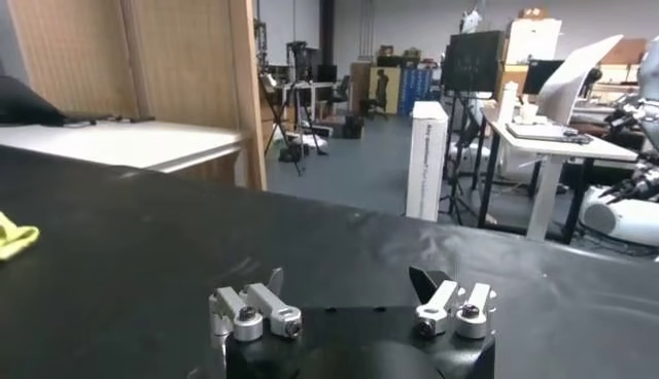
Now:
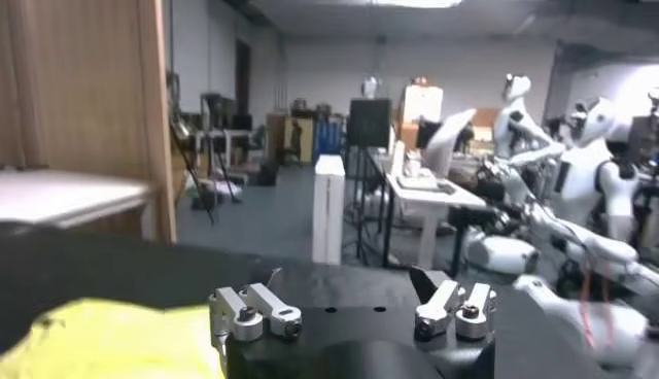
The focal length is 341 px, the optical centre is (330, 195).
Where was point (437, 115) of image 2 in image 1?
[550, 54]
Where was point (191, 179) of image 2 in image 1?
[278, 132]
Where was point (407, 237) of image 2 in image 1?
[507, 195]
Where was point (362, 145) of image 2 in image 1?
[459, 91]
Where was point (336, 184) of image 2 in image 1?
[436, 131]
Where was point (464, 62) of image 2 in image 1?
out of view
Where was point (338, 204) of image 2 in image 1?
[438, 153]
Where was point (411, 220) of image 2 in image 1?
[510, 177]
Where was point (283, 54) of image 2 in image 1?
out of view
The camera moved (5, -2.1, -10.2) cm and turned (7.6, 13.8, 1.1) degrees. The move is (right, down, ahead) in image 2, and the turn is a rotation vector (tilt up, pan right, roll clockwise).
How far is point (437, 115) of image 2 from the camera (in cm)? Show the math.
Same point in image 1: (550, 54)
Lens distortion: small
Corrected for the turn = (550, 54) rotated by (-7.6, -13.8, -1.1) degrees = (439, 114)
Parallax in x = 439 - 437 = 2 px, too small to triangulate
Depth: about 714.5 cm
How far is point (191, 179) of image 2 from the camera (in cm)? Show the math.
Same point in image 1: (278, 132)
Lens distortion: small
Corrected for the turn = (278, 132) rotated by (-7.6, -13.8, -1.1) degrees = (190, 177)
Parallax in y = 177 - 179 = -2 px, too small to triangulate
Depth: about 442.3 cm
